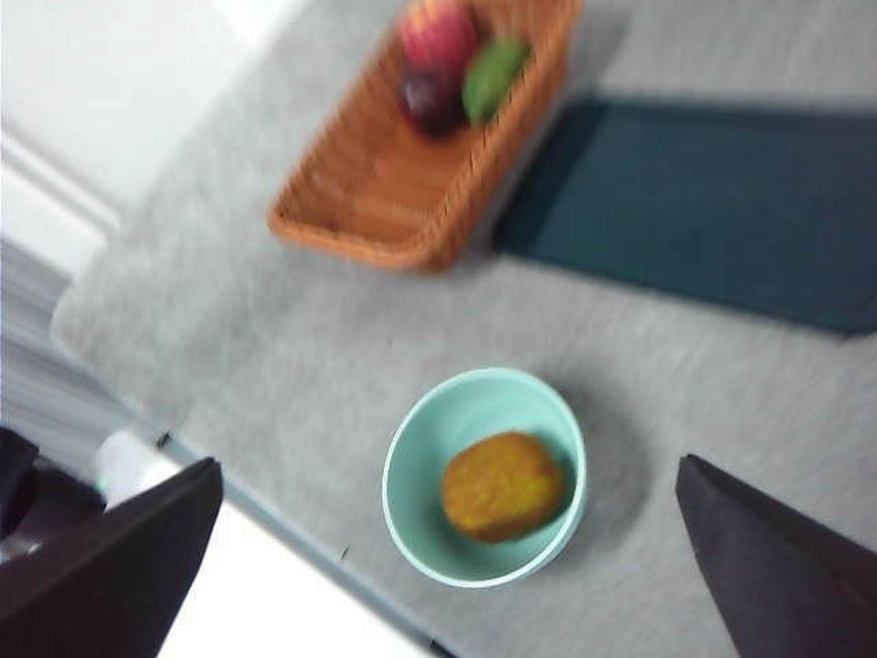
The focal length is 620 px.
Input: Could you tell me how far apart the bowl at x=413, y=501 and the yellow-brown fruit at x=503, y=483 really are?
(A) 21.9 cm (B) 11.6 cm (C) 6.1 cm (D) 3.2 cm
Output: (C)
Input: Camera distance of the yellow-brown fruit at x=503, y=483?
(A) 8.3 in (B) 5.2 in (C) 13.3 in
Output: (C)
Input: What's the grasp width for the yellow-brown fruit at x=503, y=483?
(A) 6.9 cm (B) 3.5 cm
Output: (A)
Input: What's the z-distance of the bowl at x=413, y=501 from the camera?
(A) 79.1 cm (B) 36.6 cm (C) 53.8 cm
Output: (B)
